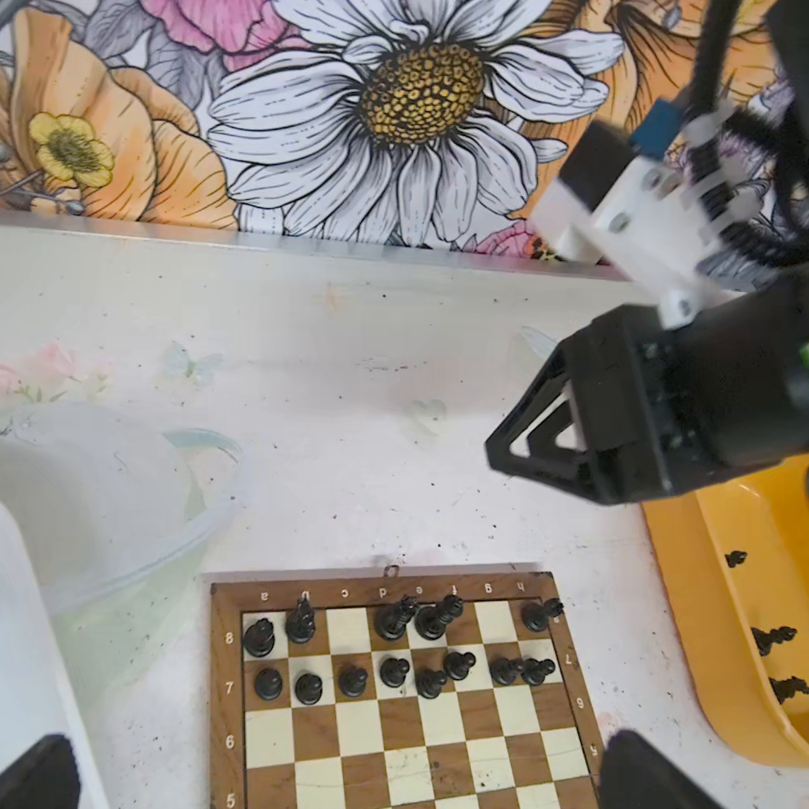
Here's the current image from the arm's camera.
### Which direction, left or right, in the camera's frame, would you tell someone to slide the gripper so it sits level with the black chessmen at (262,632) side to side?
left

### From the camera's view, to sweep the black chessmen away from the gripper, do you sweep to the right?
no

